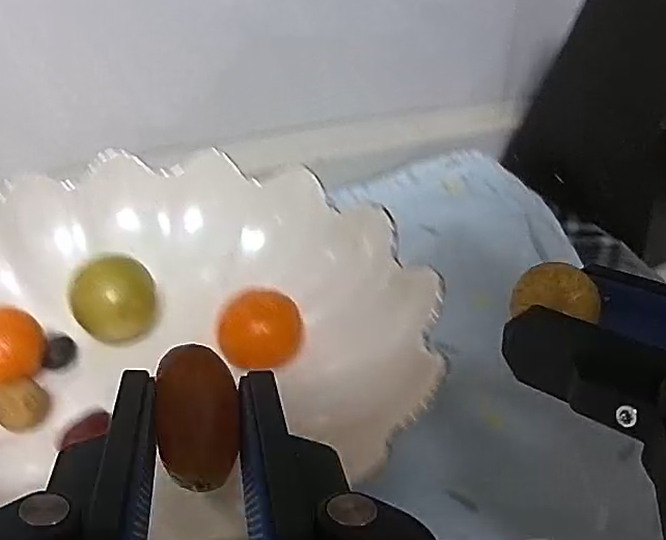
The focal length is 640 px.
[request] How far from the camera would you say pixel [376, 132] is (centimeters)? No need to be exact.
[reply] 50 cm.
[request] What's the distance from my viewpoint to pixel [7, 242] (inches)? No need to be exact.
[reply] 14 in.
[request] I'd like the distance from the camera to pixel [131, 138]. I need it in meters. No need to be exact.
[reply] 0.41 m.
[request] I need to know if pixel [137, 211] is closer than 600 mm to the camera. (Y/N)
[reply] Y.
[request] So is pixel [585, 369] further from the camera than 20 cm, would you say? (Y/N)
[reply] N.
